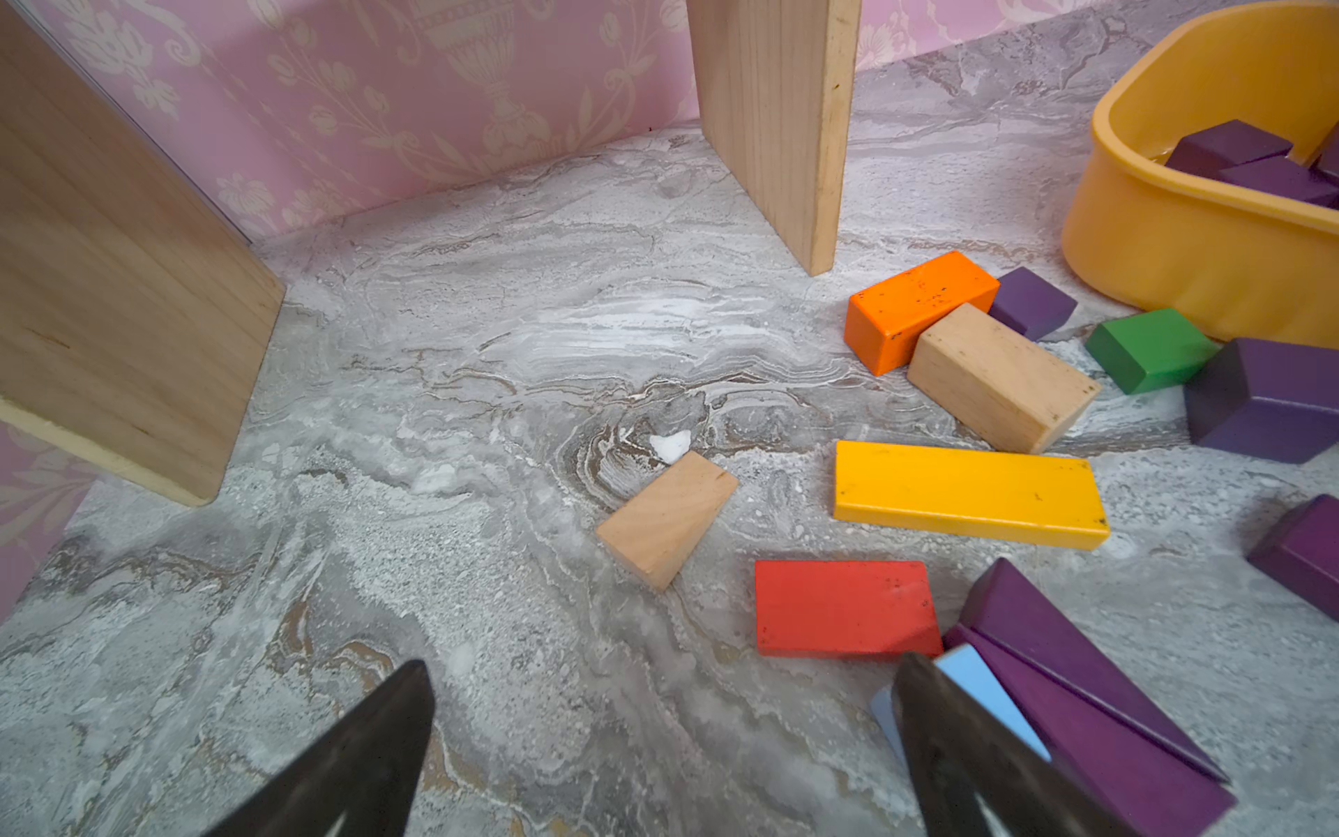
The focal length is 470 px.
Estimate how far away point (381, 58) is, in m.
0.393
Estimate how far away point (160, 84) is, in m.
0.392
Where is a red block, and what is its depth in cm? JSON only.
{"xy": [843, 608], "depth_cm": 16.5}
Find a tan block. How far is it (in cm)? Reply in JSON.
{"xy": [1000, 376], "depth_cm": 18.7}
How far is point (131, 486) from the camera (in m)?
0.296
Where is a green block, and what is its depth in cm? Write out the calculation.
Location: (1148, 347)
Opposite edges: (1144, 313), (1161, 388)
Size in the image = sqrt((1161 - 1144)^2 + (388 - 313)^2) = 77 px
True size ≈ 3.2 cm
Depth = focal length * true size / size in the image = 470 * 3.2 / 77 = 19.5 cm
